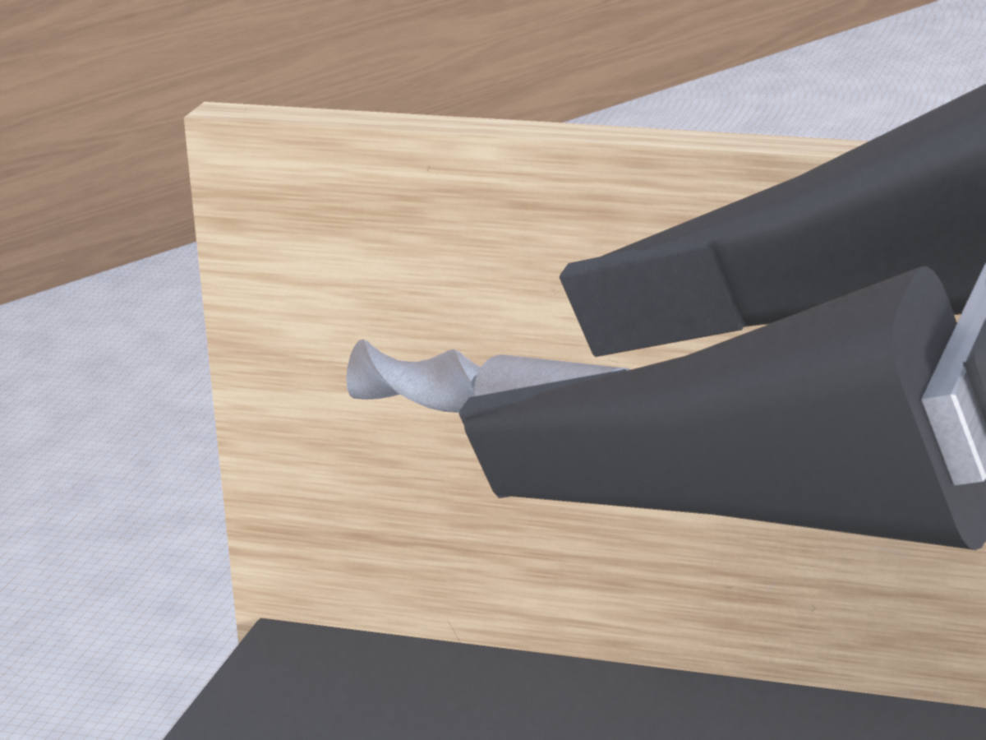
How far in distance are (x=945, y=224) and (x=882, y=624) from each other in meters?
0.56

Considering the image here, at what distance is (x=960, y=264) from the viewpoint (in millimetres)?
480

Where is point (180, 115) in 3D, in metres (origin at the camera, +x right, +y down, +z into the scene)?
(-0.435, -0.354, 3.548)

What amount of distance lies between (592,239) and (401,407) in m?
0.12

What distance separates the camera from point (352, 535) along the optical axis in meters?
1.08

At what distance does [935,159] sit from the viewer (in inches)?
18.60

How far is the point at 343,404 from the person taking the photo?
1055 millimetres

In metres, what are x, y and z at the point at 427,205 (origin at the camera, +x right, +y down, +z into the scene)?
(-0.026, -0.065, 1.004)

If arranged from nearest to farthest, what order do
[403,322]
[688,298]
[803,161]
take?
1. [688,298]
2. [803,161]
3. [403,322]

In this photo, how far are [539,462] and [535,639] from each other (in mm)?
615

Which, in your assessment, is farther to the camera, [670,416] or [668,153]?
[668,153]

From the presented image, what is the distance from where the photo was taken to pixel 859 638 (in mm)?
1023

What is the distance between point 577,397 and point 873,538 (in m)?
0.57

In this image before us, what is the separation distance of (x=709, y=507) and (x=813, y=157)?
519 millimetres

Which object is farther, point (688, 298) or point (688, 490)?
point (688, 298)

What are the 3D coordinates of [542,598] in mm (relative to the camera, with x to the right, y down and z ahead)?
(21, 95, 1063)

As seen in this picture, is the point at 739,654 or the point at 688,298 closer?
the point at 688,298

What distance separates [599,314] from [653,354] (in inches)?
19.13

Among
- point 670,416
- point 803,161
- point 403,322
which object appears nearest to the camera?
point 670,416

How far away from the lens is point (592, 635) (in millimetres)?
1062

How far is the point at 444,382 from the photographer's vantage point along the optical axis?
51.3cm

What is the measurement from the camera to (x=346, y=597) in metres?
1.09

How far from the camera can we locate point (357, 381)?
53.8 centimetres
